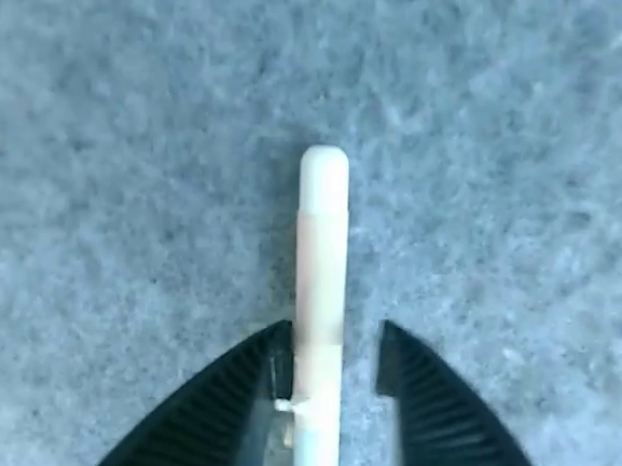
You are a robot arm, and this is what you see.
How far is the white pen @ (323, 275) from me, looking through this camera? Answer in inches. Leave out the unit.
4.5
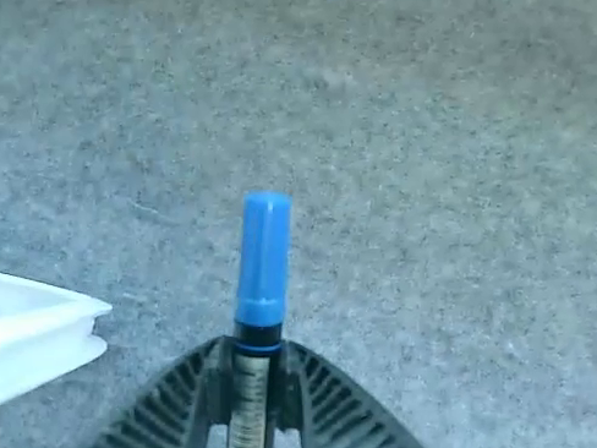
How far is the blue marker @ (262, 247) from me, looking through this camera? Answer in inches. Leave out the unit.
4.5
